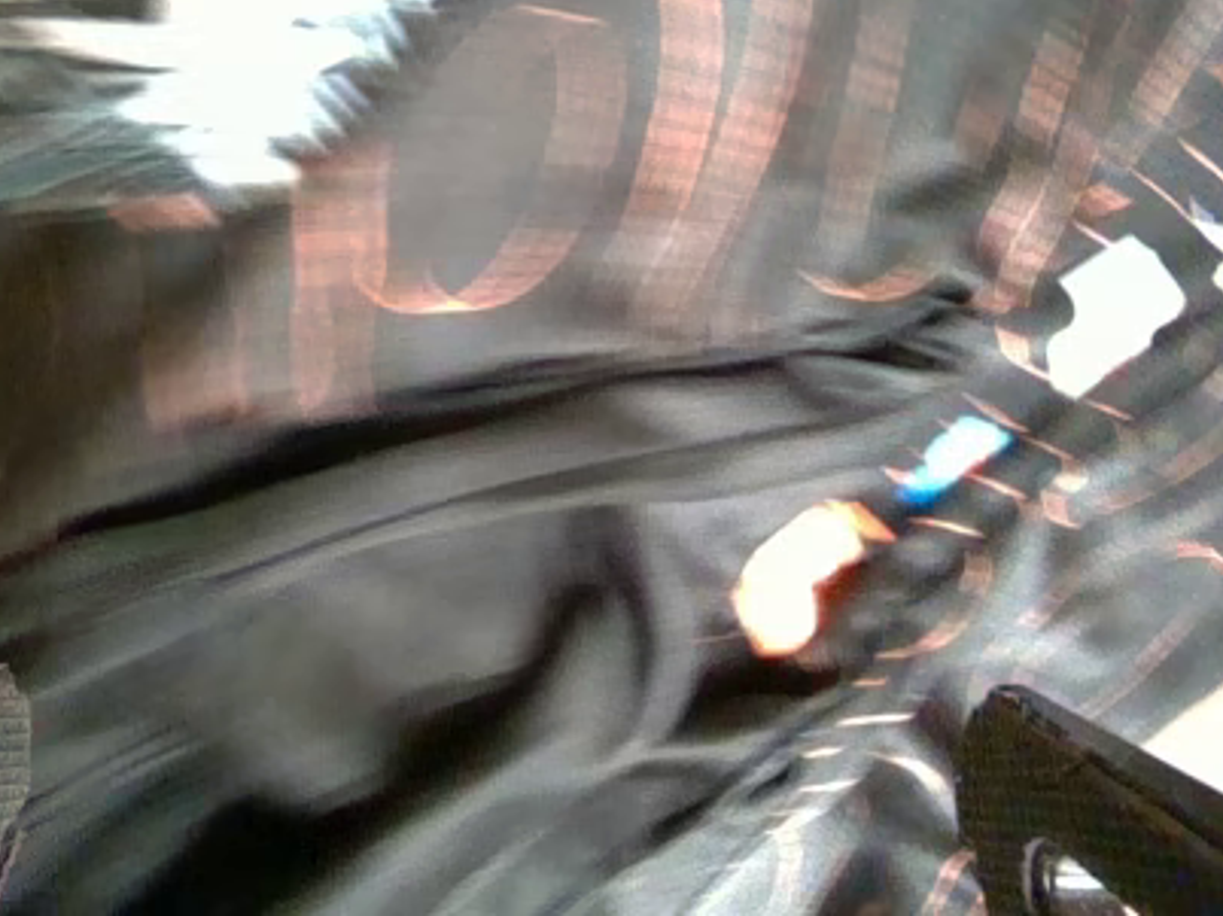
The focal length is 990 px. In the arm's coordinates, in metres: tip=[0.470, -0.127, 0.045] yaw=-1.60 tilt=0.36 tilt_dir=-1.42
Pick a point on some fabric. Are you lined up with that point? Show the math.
Fabric: at (330, 470)
Spot straight below the gripper: (371, 491)
Offset right in the image ≈ -0.006 m
Offset up in the image ≈ 0.004 m
Image right, in the arm's axes = (cos(yaw), sin(yaw)) = (cos(-1.60), sin(-1.60)) = (-0.029, -1.000)
Image up, in the arm's axes = (-sin(yaw), cos(yaw)) = (1.000, -0.029)
Move = offset right × image right + offset up × image up = -0.006 × (-0.029, -1.000) + 0.004 × (1.000, -0.029) = (0.004, 0.006) m
Goal = tip + move = (0.470, -0.127) + (0.004, 0.006) = (0.474, -0.121) m
Distance to move = √(0.004² + 0.006²) = 0.007 m
Lined up (within 0.02 m)? 0.007 < 0.02, so yes
